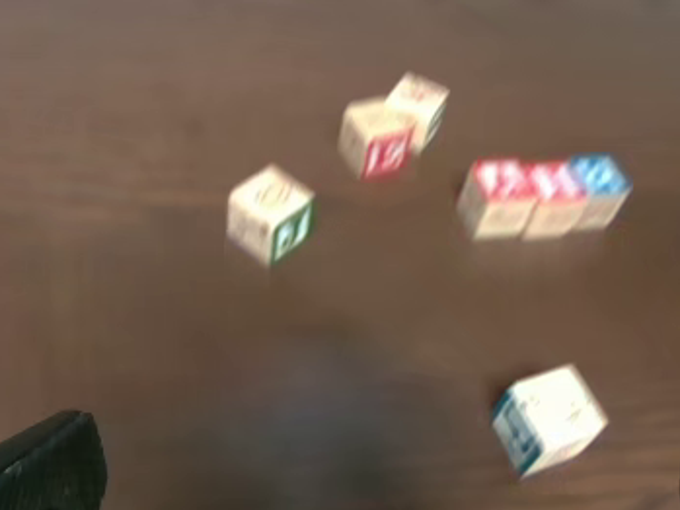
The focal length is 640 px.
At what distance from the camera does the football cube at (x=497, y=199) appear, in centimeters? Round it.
Estimated at 34 cm.
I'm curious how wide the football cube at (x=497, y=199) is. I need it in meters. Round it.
Close to 0.04 m.
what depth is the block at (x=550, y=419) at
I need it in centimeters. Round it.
About 25 cm.
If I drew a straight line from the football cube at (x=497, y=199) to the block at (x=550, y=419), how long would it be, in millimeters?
Close to 125 mm.
